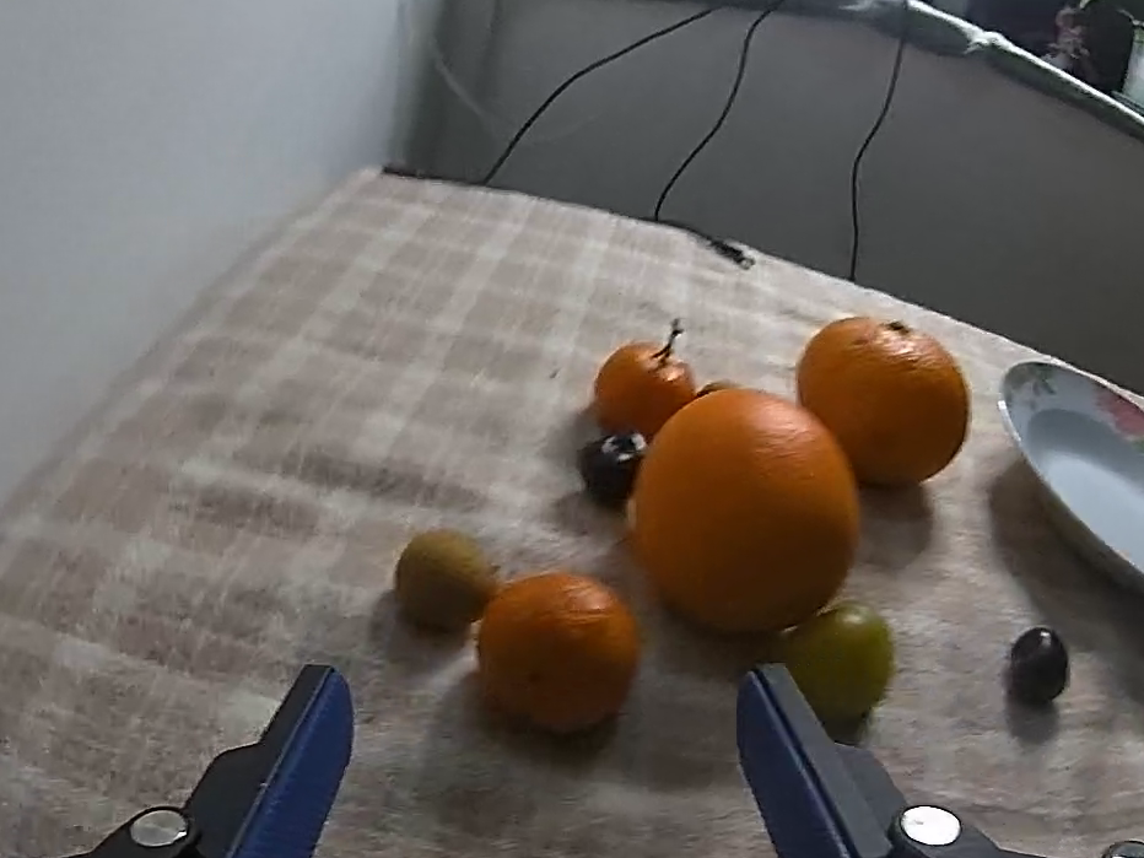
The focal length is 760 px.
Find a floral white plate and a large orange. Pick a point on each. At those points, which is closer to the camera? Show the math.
Floral white plate: at (1128, 489), depth ≈ 31.9 cm
Large orange: at (746, 500), depth ≈ 18.9 cm
Comparison: 18.9 < 31.9
Answer: large orange
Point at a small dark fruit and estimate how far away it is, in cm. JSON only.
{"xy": [1040, 665], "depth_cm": 20.5}
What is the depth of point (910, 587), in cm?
24.3
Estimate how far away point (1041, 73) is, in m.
0.522
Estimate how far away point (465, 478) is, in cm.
24.7
